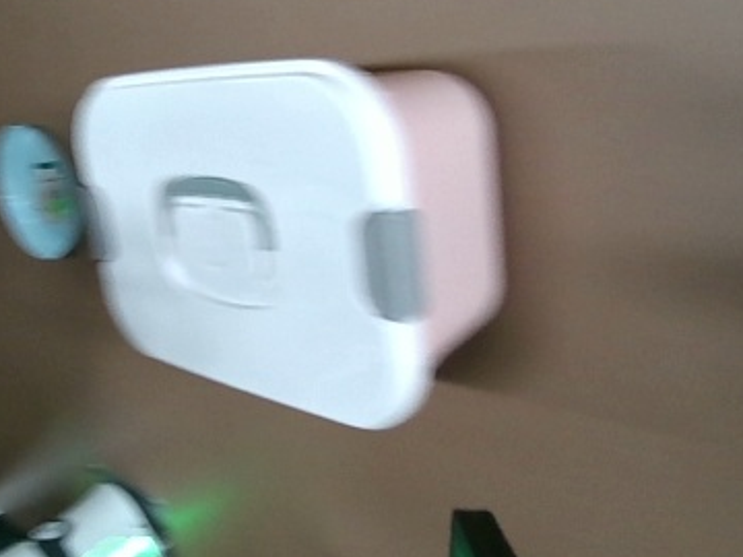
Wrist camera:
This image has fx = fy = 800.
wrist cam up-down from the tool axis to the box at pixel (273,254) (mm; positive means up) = 7
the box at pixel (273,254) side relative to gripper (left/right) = right
